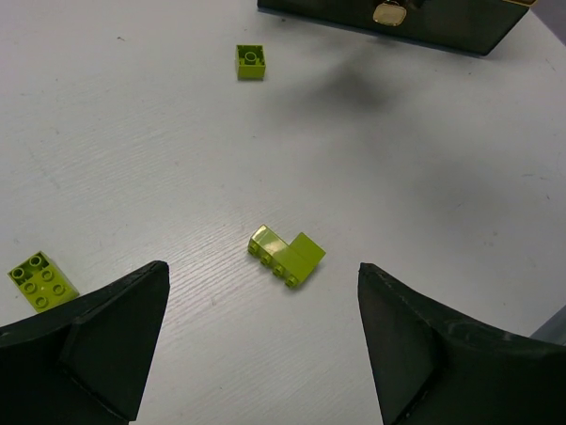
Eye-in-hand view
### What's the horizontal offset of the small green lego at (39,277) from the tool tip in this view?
Left by 20 cm.

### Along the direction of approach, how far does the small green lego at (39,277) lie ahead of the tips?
8 cm.

